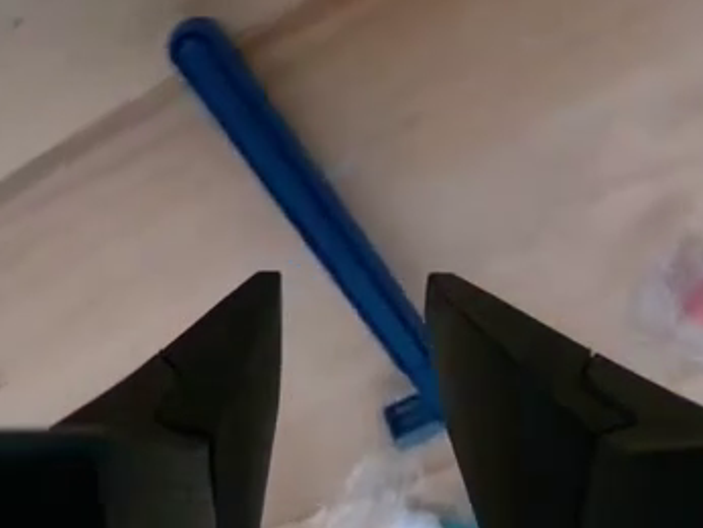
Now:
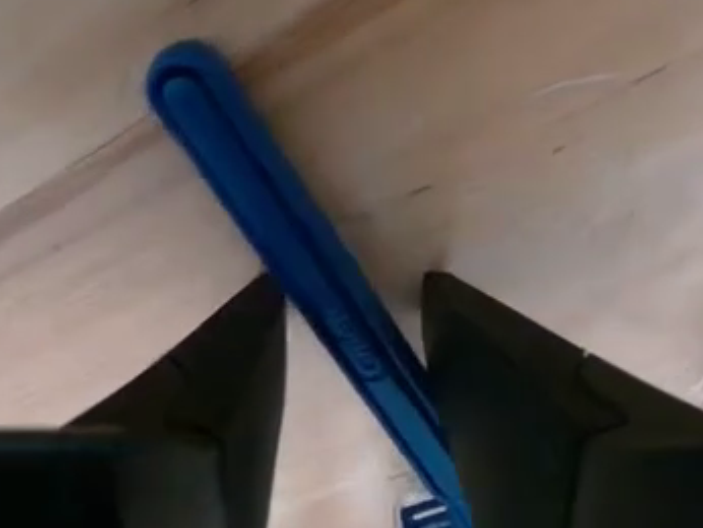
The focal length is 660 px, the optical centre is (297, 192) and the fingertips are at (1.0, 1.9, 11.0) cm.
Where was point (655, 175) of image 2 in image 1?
[582, 120]
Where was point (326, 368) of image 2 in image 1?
[322, 284]
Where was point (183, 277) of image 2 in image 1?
[204, 197]
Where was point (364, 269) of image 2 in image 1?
[350, 206]
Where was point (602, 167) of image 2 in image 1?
[541, 112]
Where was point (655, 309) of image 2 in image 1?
[585, 229]
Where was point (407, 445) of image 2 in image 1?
[391, 340]
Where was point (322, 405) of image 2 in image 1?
[319, 319]
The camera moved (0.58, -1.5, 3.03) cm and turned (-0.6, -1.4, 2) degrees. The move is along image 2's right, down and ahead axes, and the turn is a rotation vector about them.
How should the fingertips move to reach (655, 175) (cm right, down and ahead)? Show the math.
Same point in image 1: (582, 120)
Lens distortion: small
With the camera's turn undone = (582, 120) rotated by (0.6, 1.4, -2) degrees = (599, 102)
Disparity in y = 102 - 175 = -73 px
Pixels from centre = 102 - 192 = -90 px
Depth = (focal length × move down - pixels from centre × move ahead) / disparity = (660 × (-1.5) - (-90) × 3.03) / (-73) = (-990 - (-272.7)) / (-73) = -717.3 / (-73) = 9.8 cm
Right of the camera = (x - centre x) × depth / focal length = (655 - 297) × 9.8 / 660 = 5.3 cm
Down from the camera = (y - centre y) × depth / focal length = (175 - 192) × 9.8 / 660 = -0.3 cm
Offset = (right, down, depth) - fingertips = (5.3, -0.3, 9.8) - (1.0, 1.9, 11.0) = (4.3, -2.2, -1.2) cm
Is that point where the fingertips would close? no
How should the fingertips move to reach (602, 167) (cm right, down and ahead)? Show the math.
Same point in image 1: (541, 112)
Lens distortion: small
With the camera's turn undone = (541, 112) rotated by (0.6, 1.4, -2) degrees = (557, 95)
Disparity in y = 95 - 167 = -72 px
Pixels from centre = 95 - 192 = -97 px
Depth = (focal length × move down - pixels from centre × move ahead) / disparity = (660 × (-1.5) - (-97) × 3.03) / (-72) = (-990 - (-293.91)) / (-72) = -696.09 / (-72) = 9.7 cm
Right of the camera = (x - centre x) × depth / focal length = (602 - 297) × 9.7 / 660 = 4.5 cm
Down from the camera = (y - centre y) × depth / focal length = (167 - 192) × 9.7 / 660 = -0.4 cm
Offset = (right, down, depth) - fingertips = (4.5, -0.4, 9.7) - (1.0, 1.9, 11.0) = (3.5, -2.3, -1.3) cm
Is that point where the fingertips would close? no
